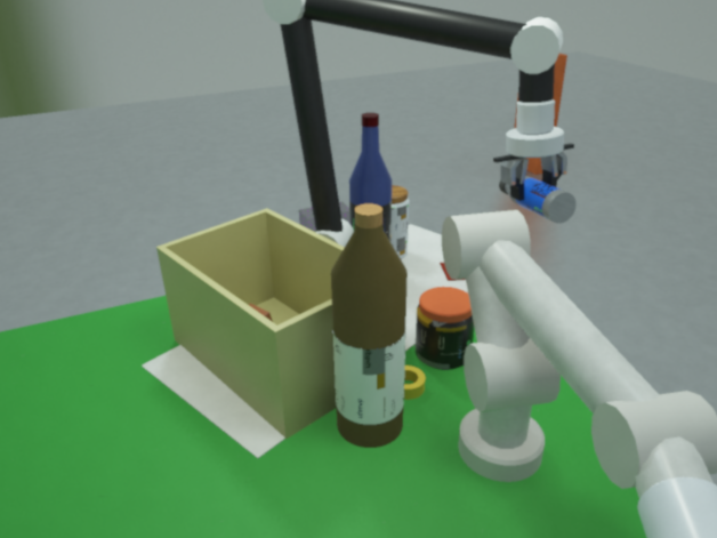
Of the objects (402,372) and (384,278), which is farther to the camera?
(402,372)

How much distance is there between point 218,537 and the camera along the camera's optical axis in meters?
0.669

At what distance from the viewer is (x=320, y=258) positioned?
36.94 inches

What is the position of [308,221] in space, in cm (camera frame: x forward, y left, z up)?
(242.9, 19.7, 19.0)

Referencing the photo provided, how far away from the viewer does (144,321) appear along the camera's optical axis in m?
1.037

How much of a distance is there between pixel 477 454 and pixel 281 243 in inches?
18.41

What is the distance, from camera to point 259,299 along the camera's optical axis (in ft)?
3.517

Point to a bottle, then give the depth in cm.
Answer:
(369, 334), 69.5 cm

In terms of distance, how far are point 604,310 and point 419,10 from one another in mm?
1687

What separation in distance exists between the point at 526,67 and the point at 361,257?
0.350m

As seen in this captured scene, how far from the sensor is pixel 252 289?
1053mm

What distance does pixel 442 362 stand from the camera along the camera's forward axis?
902mm

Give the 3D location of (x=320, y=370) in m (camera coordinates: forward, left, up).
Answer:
(0.794, 0.050, -0.132)

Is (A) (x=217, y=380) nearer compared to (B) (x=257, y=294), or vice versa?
(A) (x=217, y=380)

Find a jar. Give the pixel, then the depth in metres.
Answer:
(443, 327), 0.872 metres

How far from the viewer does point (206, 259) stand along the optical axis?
0.964 m

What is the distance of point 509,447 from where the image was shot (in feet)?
2.392

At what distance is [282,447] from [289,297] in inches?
12.69
